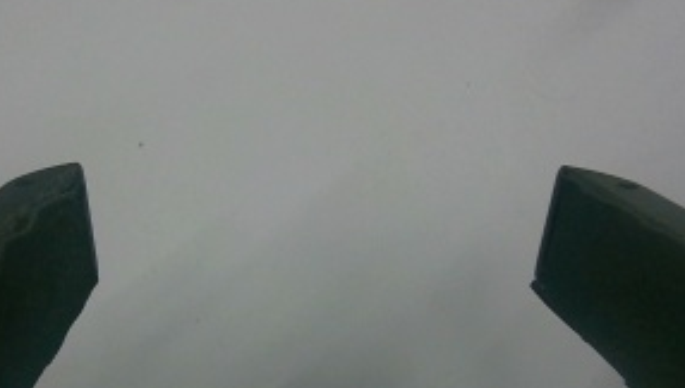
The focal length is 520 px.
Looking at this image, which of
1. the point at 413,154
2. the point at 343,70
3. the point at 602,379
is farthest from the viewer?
the point at 343,70

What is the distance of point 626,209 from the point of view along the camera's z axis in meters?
0.083

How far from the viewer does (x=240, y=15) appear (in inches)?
9.51

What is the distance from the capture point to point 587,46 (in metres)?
0.215

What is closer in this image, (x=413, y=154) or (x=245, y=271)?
(x=245, y=271)

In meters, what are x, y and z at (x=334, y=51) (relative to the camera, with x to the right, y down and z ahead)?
(-0.004, -0.059, 0.220)

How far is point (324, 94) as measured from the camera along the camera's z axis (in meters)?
0.202

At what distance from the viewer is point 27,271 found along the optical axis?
7.0 cm

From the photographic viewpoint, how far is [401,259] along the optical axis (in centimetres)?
15.2

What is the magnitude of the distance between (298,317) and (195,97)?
0.107 m

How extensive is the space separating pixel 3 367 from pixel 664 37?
24.1cm

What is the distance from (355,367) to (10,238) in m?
0.089

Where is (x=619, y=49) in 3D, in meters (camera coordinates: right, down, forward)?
(0.105, -0.055, 0.213)

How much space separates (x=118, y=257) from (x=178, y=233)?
0.020 meters

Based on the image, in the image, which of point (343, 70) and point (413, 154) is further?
point (343, 70)

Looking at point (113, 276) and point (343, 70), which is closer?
point (113, 276)

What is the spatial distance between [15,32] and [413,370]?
24.6cm

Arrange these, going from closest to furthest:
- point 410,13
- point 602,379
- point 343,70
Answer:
point 602,379, point 343,70, point 410,13

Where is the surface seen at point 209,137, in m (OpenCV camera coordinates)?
(-0.049, -0.021, 0.188)

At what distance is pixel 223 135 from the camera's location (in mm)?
188

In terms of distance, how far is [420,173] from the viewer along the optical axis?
0.173 metres

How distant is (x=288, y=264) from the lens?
151mm

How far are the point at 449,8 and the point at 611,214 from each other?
174mm
